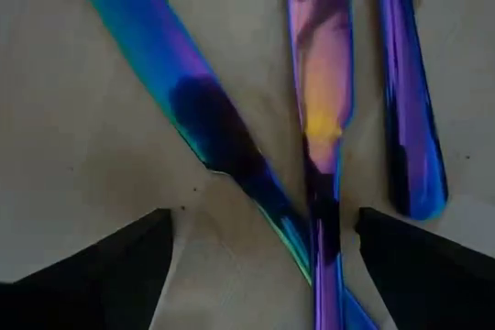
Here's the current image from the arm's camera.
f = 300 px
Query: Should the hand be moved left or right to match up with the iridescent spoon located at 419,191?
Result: right
